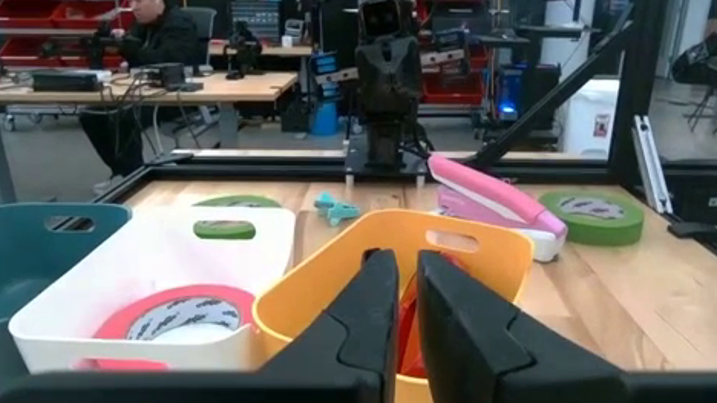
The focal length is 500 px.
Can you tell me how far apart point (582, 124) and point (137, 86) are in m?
2.631

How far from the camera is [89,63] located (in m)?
2.585

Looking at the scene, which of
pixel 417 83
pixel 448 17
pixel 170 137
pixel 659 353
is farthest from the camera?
pixel 448 17

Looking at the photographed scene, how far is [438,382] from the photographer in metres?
0.086

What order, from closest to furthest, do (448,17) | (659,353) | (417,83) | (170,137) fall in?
(659,353) < (417,83) < (170,137) < (448,17)

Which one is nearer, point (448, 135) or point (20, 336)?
point (20, 336)

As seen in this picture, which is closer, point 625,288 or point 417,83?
point 625,288

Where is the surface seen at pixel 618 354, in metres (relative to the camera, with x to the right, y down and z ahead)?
(0.202, 0.119, 0.383)

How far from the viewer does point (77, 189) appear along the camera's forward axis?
2920mm

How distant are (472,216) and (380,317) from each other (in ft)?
1.694

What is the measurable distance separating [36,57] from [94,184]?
1.377 metres

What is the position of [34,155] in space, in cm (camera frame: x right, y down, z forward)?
(-232.6, -33.1, 355.3)

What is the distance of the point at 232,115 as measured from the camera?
250.5 centimetres

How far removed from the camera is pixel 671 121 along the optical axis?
3870 millimetres

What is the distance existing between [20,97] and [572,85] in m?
2.047

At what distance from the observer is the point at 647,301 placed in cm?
45.4

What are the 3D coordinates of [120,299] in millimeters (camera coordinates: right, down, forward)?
(-186, 76, 389)

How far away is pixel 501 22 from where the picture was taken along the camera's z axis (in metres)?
3.797

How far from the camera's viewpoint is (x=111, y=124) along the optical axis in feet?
7.836

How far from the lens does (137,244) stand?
41.6 cm

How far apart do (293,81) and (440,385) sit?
2400mm

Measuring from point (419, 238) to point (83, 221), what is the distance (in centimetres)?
31.0
